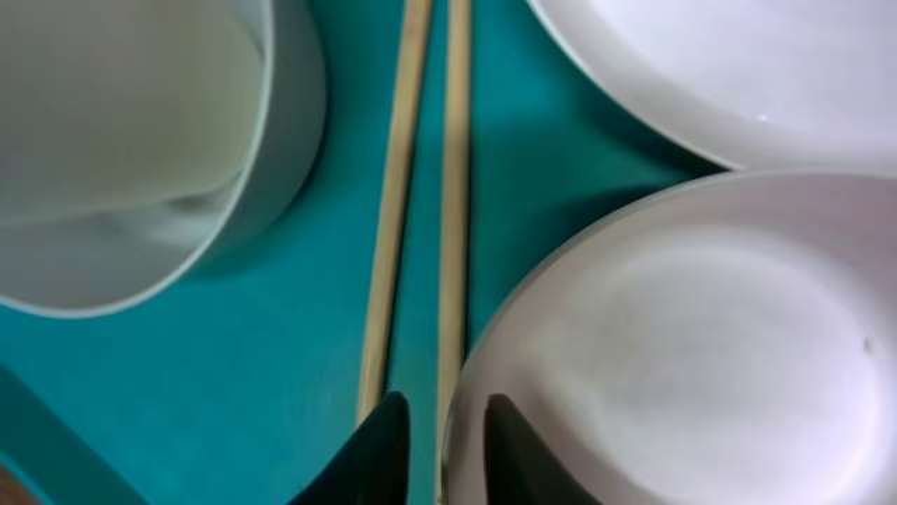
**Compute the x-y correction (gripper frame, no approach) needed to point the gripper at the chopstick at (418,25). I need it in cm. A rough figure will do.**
Left by 1 centimeter and up by 8 centimeters.

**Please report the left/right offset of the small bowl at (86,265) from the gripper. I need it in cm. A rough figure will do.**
Left by 10 centimeters.

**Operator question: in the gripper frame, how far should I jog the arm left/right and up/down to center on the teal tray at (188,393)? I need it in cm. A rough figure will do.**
You'd move 9 centimeters left and 4 centimeters down.

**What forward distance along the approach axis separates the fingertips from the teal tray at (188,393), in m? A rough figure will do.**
Approximately 0.05 meters.

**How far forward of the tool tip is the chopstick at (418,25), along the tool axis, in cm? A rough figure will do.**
Approximately 7 centimeters.

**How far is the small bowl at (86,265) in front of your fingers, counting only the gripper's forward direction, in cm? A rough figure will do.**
Approximately 4 centimeters.

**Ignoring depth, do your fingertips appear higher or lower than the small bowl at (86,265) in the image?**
The fingertips are lower in the image.

